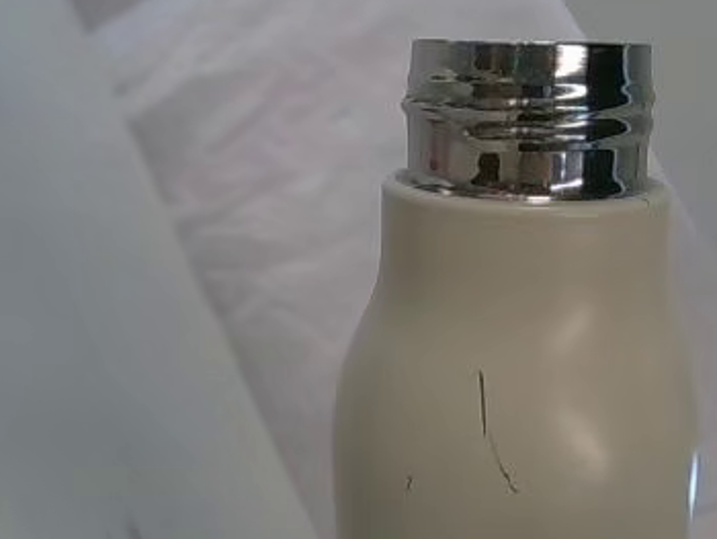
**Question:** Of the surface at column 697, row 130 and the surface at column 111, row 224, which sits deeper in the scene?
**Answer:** the surface at column 697, row 130

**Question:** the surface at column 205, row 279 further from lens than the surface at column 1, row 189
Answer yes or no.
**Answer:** yes

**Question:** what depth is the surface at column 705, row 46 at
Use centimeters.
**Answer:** 79.2 cm

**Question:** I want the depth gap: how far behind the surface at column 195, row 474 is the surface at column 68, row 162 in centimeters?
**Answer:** 7.2 cm

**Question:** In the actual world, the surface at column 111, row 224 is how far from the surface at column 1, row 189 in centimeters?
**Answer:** 8.1 cm

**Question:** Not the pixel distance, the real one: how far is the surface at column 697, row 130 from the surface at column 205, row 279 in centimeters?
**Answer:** 50.0 cm

